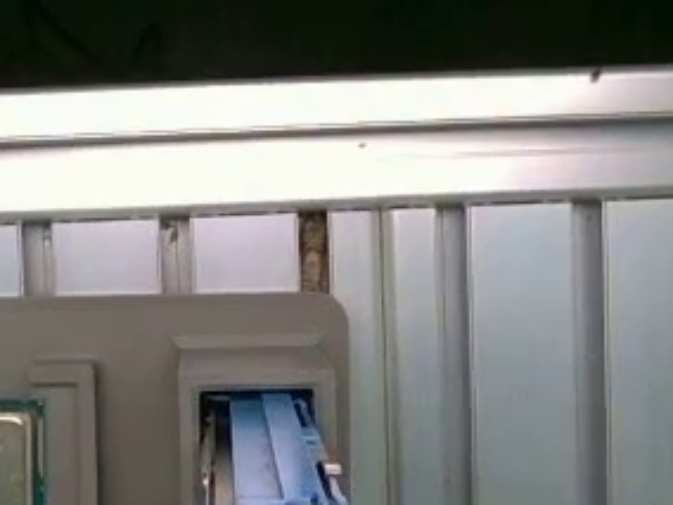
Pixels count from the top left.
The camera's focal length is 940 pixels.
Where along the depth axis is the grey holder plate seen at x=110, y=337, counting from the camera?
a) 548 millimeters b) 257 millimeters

b) 257 millimeters

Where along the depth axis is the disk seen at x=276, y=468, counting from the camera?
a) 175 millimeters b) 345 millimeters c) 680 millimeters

a) 175 millimeters

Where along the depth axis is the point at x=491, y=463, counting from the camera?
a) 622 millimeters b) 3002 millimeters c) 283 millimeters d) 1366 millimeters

c) 283 millimeters

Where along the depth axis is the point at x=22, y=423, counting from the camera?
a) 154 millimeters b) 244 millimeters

b) 244 millimeters

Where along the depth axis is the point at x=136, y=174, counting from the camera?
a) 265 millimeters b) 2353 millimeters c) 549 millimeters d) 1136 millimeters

a) 265 millimeters

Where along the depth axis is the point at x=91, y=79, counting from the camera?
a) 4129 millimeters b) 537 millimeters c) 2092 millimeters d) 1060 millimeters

d) 1060 millimeters

